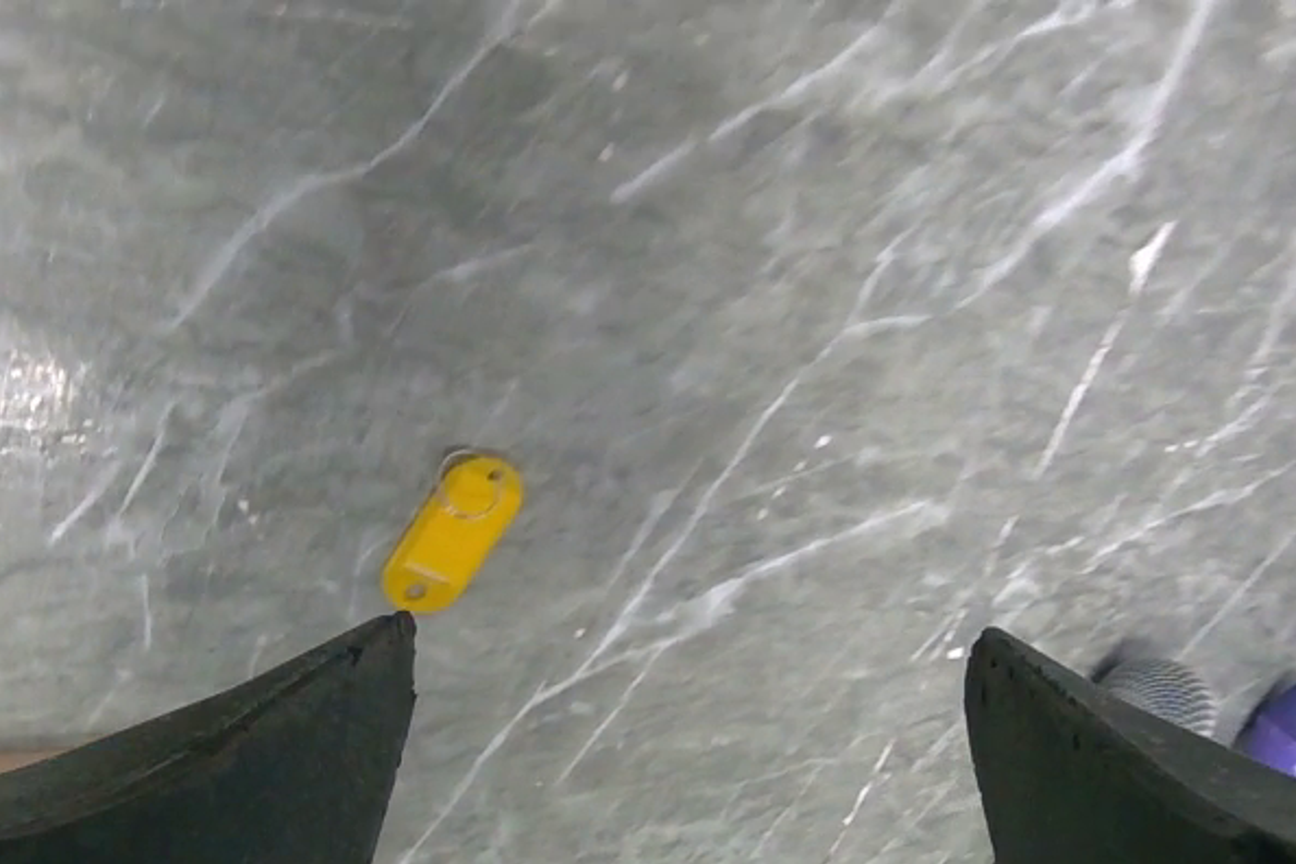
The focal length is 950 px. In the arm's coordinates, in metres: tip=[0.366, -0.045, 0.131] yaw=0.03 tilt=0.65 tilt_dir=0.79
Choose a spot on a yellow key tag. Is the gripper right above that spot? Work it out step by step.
Yellow key tag: pixel (468, 511)
Where the gripper would land: (483, 418)
Offset right in the picture ≈ -0.008 m
Offset up in the picture ≈ -0.023 m
Picture right, in the arm's axes = (cos(yaw), sin(yaw)) = (cos(0.03), sin(0.03)) = (1.000, 0.030)
Picture up, in the arm's axes = (-sin(yaw), cos(yaw)) = (-0.030, 1.000)
Move = offset right * picture right + offset up * picture up = -0.008 * (1.000, 0.030) + (-0.023) * (-0.030, 1.000) = (-0.007, -0.023) m
Target = tip + move = (0.366, -0.045) + (-0.007, -0.023) = (0.359, -0.068) m
Distance to move = sqrt((-0.007)^2 + (-0.023)^2) = 0.024 m
Lined up (within 0.02 m)? 0.024 >= 0.02, so no
